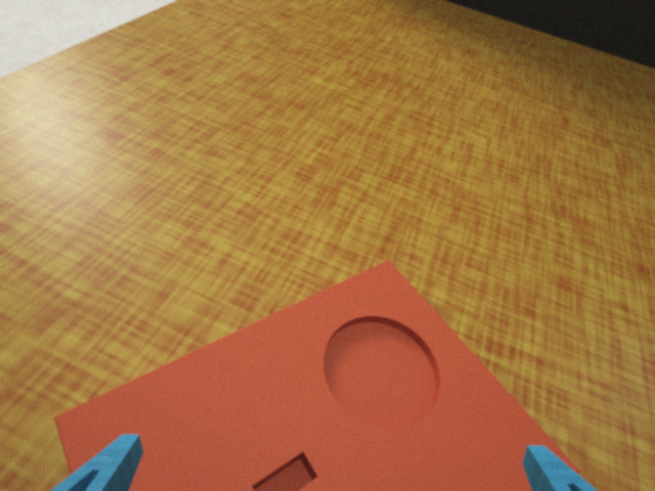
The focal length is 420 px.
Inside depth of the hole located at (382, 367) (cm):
0.5
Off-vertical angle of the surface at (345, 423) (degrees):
90
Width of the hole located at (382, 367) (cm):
4.7
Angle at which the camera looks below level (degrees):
47
